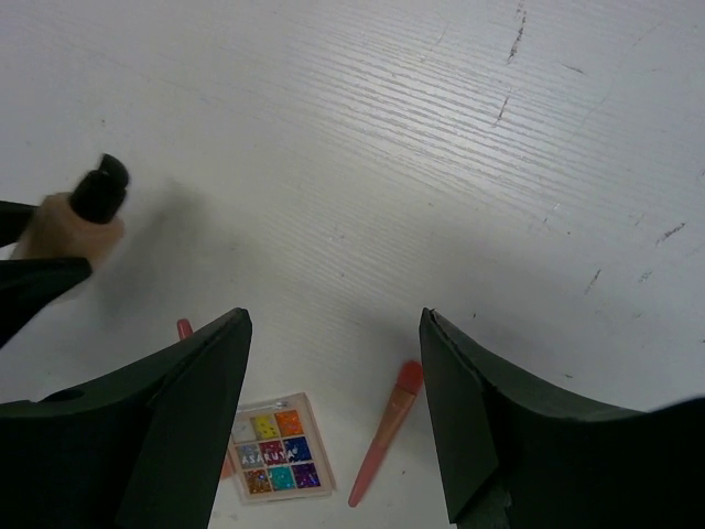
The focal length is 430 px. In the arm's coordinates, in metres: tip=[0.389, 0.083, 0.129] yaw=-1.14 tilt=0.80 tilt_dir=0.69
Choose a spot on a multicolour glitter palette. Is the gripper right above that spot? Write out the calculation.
Multicolour glitter palette: pixel (278, 454)
Where the gripper would land: (392, 275)
Error right in the image ≈ -0.075 m
Error up in the image ≈ -0.125 m
Image right, in the arm's axes = (cos(yaw), sin(yaw)) = (cos(-1.14), sin(-1.14)) = (0.418, -0.909)
Image up, in the arm's axes = (-sin(yaw), cos(yaw)) = (0.909, 0.418)
Move = error right · image right + error up · image up = -0.075 · (0.418, -0.909) + (-0.125) · (0.909, 0.418) = (-0.145, 0.016) m
Target = tip + move = (0.389, 0.083) + (-0.145, 0.016) = (0.244, 0.099) m
Distance to move = √((-0.145)² + 0.016²) = 0.146 m
Lined up (within 0.02 m)? 0.146 ≥ 0.02, so no
